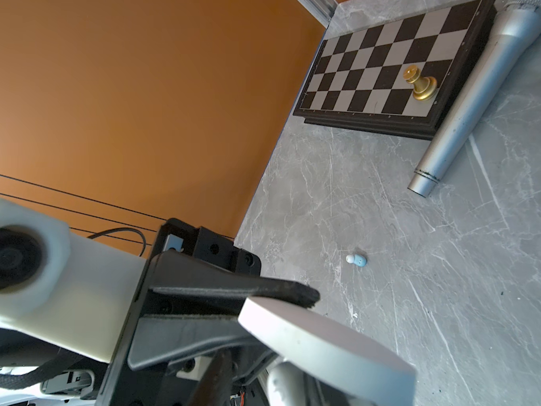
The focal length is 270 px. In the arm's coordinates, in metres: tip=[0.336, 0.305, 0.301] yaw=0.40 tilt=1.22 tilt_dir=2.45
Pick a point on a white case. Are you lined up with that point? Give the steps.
White case: pixel (328, 348)
Spot straight below the gripper: (501, 362)
Error right in the picture ≈ 0.036 m (measured in the arm's xy plane; from this camera angle, the point appears left of the landing spot)
Error up in the picture ≈ 0.001 m
Picture right, in the arm's axes = (cos(yaw), sin(yaw)) = (cos(0.40), sin(0.40)) = (0.921, 0.389)
Picture up, in the arm's axes = (-sin(yaw), cos(yaw)) = (-0.389, 0.921)
Move = error right · picture right + error up · picture up = 0.036 · (0.921, 0.389) + 0.001 · (-0.389, 0.921) = (0.033, 0.015) m
Goal = tip + move = (0.336, 0.305) + (0.033, 0.015) = (0.369, 0.320) m
Length of the move = √(0.033² + 0.015²) = 0.036 m
Lined up (within 0.02 m)? 0.036 ≥ 0.02, so no
